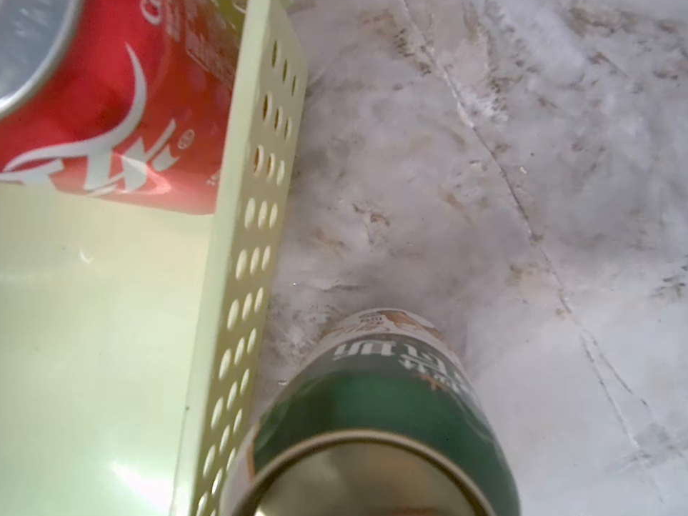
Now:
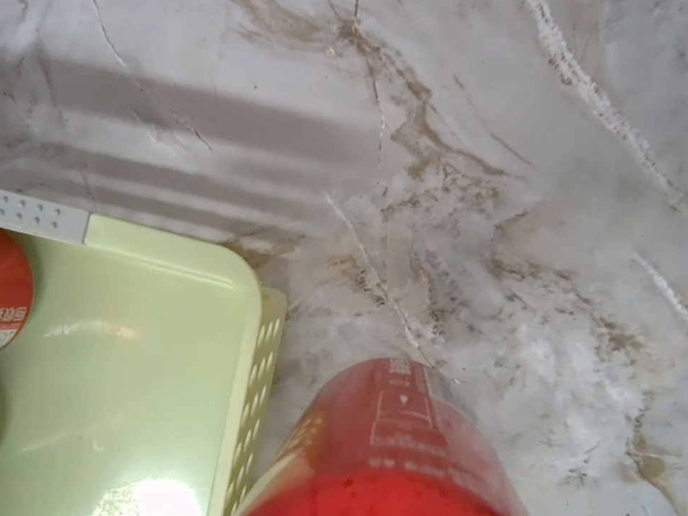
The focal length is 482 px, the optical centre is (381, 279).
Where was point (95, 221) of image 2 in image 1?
out of view
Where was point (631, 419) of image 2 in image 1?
out of view
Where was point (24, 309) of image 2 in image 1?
out of view
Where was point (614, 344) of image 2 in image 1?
out of view
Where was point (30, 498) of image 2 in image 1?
[11, 320]
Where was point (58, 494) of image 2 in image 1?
[42, 315]
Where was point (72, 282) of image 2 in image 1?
hidden
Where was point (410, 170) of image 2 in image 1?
out of view
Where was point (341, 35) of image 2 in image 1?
out of view
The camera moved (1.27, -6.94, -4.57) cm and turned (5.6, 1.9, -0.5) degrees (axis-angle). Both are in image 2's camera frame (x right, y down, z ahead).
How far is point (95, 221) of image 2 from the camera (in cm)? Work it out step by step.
In image 1: out of view, so can't triangulate
Depth by eye ≈ 16.3 cm
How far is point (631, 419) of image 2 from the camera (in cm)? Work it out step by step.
In image 1: out of view, so can't triangulate
Depth by eye ≈ 24.1 cm
